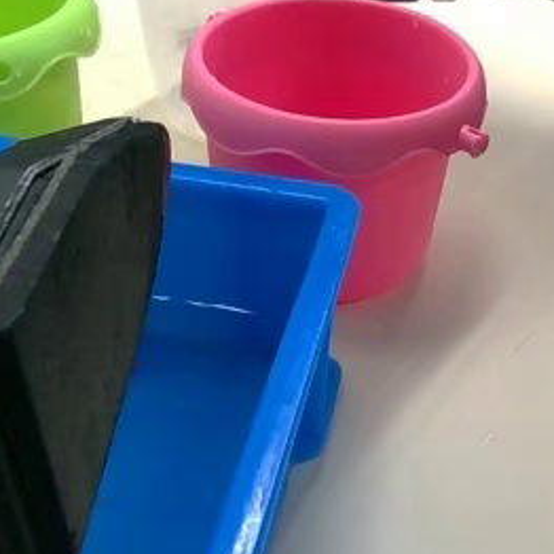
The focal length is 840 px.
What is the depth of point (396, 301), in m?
0.356
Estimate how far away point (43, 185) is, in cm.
7.0
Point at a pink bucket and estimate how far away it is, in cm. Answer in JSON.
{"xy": [358, 96], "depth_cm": 39.0}
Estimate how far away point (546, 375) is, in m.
0.332
